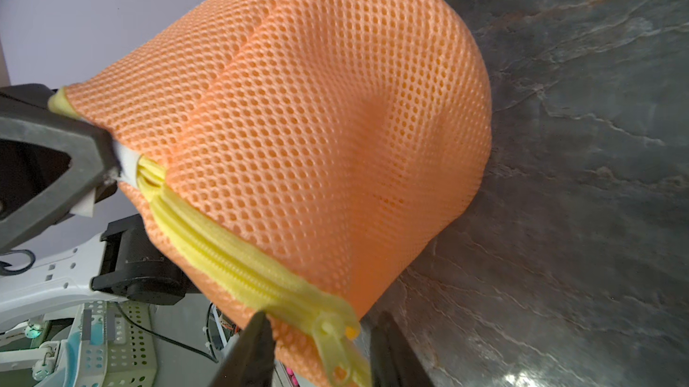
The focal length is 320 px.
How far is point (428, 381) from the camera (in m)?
0.07
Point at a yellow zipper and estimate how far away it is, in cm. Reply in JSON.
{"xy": [255, 278], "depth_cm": 9.4}
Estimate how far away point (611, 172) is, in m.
0.15
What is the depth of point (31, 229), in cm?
12.5
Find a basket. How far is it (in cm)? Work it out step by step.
Position in the image: (117, 356)
Endpoints: (75, 370), (152, 382)
Size in pixels = √((152 − 75)² + (382 − 370)²) = 78 px
True size ≈ 11.8 cm
Distance = focal length × true size ÷ size in pixels = 320 × 11.8 ÷ 78 = 48.4 cm
